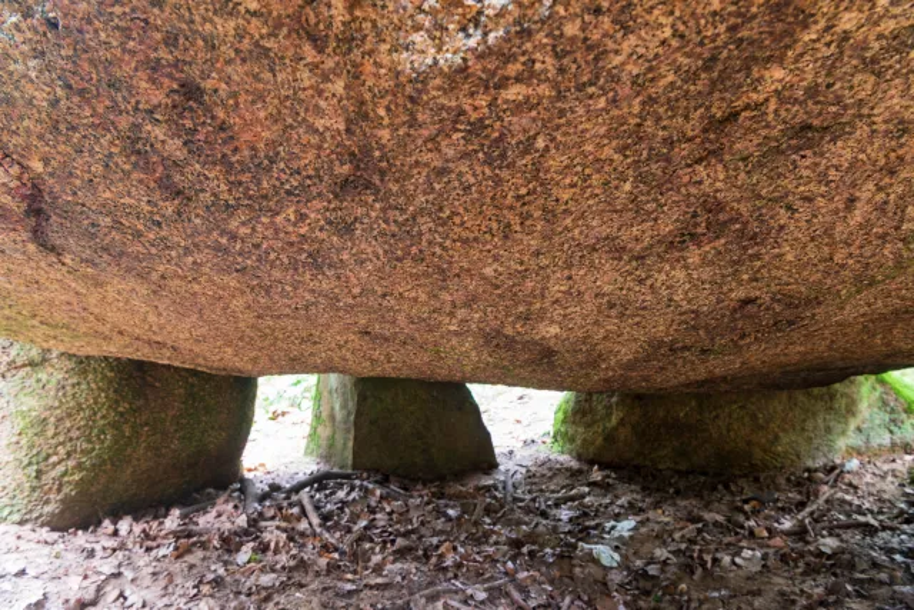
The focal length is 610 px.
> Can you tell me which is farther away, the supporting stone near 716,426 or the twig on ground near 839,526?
The supporting stone is the more distant one.
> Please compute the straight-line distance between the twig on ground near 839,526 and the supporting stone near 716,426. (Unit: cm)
~47.9 cm
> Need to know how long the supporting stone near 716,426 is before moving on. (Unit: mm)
1097 mm or so.
